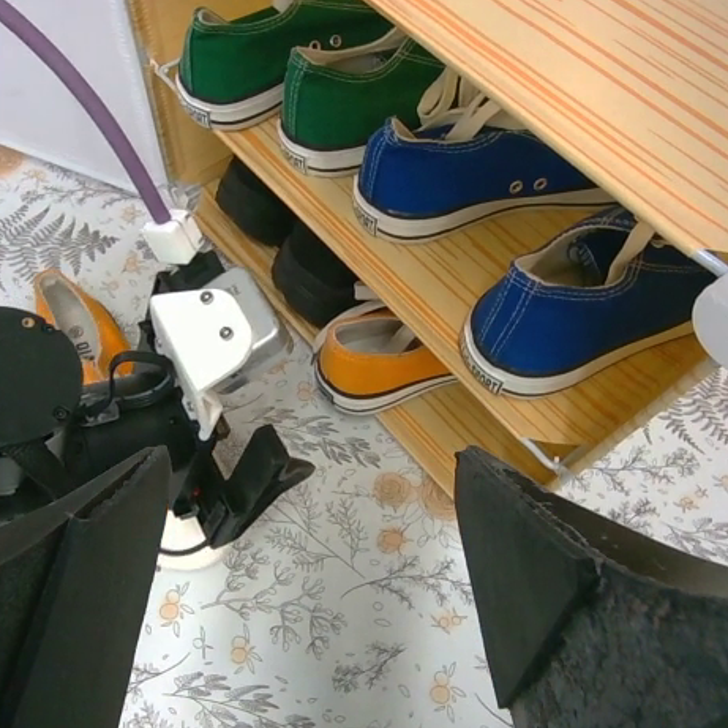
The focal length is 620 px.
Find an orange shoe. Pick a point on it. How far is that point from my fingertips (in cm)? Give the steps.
Where the fingertips would meet: pixel (310, 459), depth ~ 14.9 cm
Orange shoe: pixel (373, 365), depth ~ 43.6 cm
Ahead = object depth - fingertip depth = 43.6 - 14.9 = 28.7 cm
Right of the fingertips ~ 4.3 cm
Down from the fingertips ~ -3.0 cm
Total distance = sqrt(ahead**2 + right**2 + down**2) = sqrt(28.7**2 + 4.3**2 + (-3.0)**2) = 29.2 cm
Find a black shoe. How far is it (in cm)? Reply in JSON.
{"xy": [253, 207], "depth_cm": 52.2}
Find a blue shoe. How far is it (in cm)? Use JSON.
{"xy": [608, 291], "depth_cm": 30.7}
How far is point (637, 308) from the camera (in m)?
0.319
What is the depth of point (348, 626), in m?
0.434
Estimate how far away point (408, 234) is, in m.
0.384
